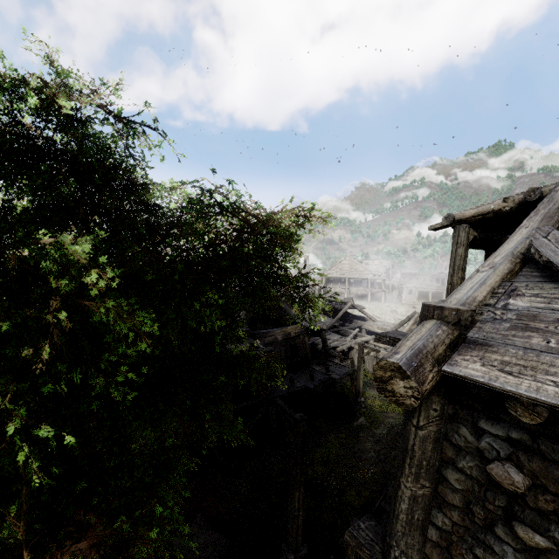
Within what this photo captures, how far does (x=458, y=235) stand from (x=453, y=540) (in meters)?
6.91

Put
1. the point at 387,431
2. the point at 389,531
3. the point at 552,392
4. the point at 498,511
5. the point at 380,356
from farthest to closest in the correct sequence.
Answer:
the point at 380,356 → the point at 387,431 → the point at 389,531 → the point at 498,511 → the point at 552,392

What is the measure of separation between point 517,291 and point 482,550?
279 centimetres

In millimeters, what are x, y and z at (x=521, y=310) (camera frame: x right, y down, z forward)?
(2648, 340, 3064)

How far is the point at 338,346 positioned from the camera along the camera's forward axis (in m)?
28.9

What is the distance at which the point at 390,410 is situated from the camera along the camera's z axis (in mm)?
18484

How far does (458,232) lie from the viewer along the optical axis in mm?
7734

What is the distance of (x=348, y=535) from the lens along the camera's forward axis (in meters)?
4.00

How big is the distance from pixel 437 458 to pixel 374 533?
1.87m

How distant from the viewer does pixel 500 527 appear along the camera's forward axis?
274 cm

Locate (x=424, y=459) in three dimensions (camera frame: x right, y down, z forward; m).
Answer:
(1.68, 2.09, 3.24)

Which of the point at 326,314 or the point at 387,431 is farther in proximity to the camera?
the point at 326,314

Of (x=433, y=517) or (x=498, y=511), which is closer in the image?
(x=498, y=511)

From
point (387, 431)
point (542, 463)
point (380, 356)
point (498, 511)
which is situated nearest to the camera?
point (542, 463)

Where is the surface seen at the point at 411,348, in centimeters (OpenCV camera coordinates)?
(138, 72, 291)

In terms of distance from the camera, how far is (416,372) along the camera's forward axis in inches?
108

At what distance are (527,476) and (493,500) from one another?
50 cm

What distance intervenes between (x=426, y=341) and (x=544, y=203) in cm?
465

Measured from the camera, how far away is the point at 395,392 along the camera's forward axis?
2945 mm

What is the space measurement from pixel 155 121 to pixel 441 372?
16.6 feet

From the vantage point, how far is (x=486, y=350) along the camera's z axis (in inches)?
108

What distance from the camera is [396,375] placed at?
284 cm

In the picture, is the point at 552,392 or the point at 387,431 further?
the point at 387,431
